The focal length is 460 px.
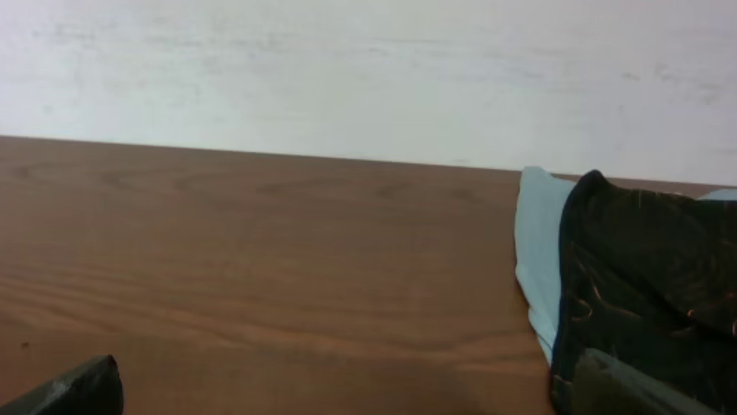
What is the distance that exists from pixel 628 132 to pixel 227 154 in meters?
0.503

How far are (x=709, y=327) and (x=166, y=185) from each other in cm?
52.7

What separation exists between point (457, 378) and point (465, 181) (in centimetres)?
31.1

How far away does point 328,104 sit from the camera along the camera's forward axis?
1.909 ft

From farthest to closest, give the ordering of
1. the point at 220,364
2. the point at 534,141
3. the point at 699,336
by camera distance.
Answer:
the point at 534,141, the point at 699,336, the point at 220,364

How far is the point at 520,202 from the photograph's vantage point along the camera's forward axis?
51.7 cm

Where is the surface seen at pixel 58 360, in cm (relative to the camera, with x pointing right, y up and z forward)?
(-20.8, -10.2, 29.2)

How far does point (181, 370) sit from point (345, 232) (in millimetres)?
207

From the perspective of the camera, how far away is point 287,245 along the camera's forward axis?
42.8 centimetres

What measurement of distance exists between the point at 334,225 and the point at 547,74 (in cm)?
31.1

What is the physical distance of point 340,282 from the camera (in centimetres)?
38.6

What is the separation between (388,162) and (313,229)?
0.193 m

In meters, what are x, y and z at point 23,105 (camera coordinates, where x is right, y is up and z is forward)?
(-0.476, 0.141, 0.609)

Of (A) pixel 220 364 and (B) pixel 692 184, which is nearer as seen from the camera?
(A) pixel 220 364

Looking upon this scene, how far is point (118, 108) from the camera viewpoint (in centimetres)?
60.0

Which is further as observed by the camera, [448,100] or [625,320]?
[448,100]

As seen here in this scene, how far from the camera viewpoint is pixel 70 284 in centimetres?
35.8

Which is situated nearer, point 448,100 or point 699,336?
point 699,336

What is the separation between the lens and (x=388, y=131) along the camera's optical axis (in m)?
0.594

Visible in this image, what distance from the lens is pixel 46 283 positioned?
0.357 m

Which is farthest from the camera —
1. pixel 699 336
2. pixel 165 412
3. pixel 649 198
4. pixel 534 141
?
pixel 534 141

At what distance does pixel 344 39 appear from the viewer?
54.5cm

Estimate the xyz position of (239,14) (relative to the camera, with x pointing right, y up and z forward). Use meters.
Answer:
(-0.152, 0.226, 0.539)
